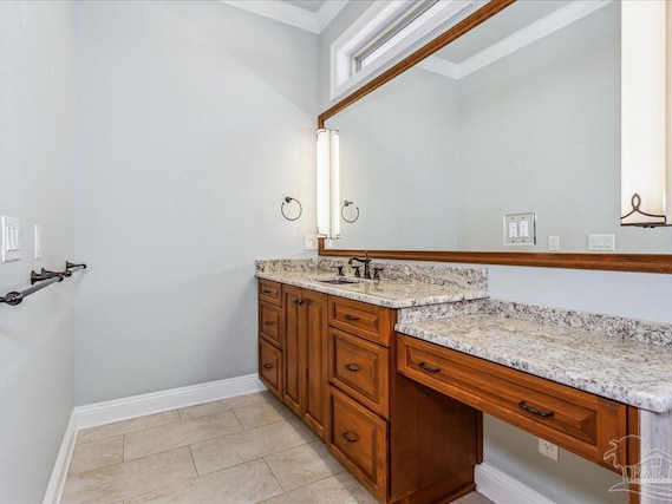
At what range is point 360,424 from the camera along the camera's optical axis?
5.34ft

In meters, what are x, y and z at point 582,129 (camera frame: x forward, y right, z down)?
(1.36, 0.93, -0.46)

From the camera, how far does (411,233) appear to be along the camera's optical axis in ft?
7.34

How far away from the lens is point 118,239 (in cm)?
243

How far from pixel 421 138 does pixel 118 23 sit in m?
2.13

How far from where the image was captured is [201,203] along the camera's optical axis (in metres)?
2.68

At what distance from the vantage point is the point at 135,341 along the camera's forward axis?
2489mm

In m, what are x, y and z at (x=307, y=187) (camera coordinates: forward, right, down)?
(3.13, -0.24, -0.56)

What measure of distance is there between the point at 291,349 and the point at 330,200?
130cm

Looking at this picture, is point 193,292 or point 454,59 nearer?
point 454,59

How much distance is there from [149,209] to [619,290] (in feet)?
8.62

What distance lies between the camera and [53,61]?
1690 millimetres

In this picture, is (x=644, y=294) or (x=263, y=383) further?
(x=263, y=383)

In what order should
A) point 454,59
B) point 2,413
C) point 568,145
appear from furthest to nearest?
point 454,59 > point 568,145 > point 2,413

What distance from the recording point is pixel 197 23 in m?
2.67

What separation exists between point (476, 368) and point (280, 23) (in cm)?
306

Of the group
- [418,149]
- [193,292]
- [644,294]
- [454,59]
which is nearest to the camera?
[644,294]

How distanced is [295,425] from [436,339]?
1.43 meters

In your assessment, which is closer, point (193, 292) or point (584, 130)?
point (584, 130)

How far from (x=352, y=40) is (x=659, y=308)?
8.40ft

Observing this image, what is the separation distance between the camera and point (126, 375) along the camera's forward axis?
96.8 inches

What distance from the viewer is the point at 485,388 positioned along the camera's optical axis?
3.71 ft

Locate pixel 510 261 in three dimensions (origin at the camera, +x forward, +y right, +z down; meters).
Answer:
(1.58, 0.77, 0.04)
